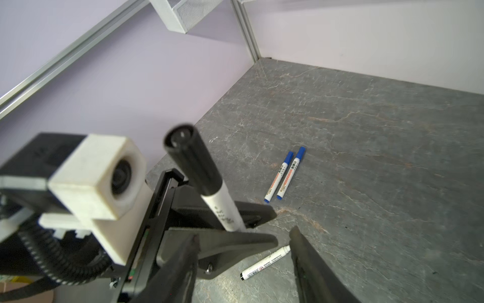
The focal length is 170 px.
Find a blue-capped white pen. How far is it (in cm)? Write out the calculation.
Pixel: (295, 164)
Edge pixels: (278, 199), (303, 147)
Size in the image = √((303 − 278)² + (199 − 147)²) = 58 px
Physical size ≈ 14.0 cm
Depth = focal length × physical size ÷ size in the image = 170 × 14.0 ÷ 58 = 41.0 cm
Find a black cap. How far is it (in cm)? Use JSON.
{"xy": [185, 147], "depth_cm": 6.1}
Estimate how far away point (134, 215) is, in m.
0.12
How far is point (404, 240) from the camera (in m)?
0.28
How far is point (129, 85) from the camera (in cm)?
56.5
